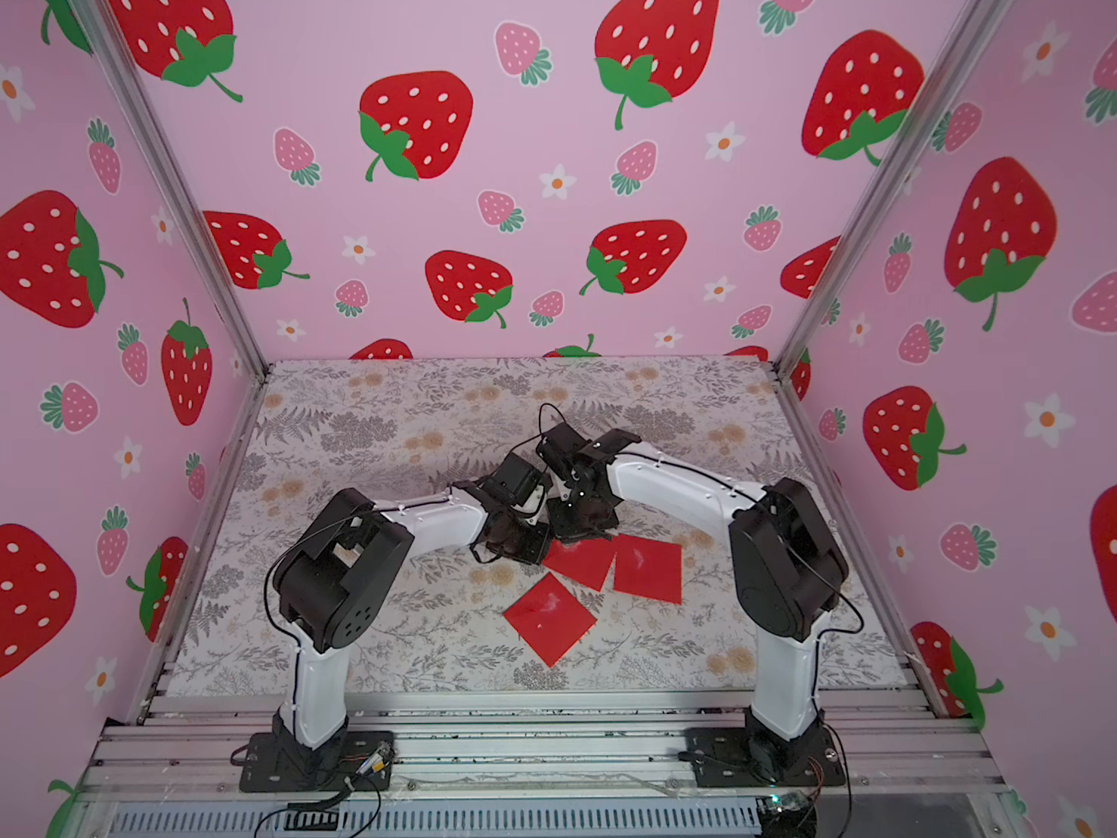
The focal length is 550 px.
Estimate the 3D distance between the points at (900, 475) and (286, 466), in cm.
109.1
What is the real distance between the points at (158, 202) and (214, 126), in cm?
16.1
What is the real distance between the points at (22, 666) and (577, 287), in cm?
103.0
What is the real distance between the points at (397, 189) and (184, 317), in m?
0.449
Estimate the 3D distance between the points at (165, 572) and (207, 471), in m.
0.204
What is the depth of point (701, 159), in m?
0.928
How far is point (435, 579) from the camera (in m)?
0.927
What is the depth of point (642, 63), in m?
0.817
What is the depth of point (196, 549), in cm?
101.1
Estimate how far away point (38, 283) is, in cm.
67.1
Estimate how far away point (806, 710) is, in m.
0.623
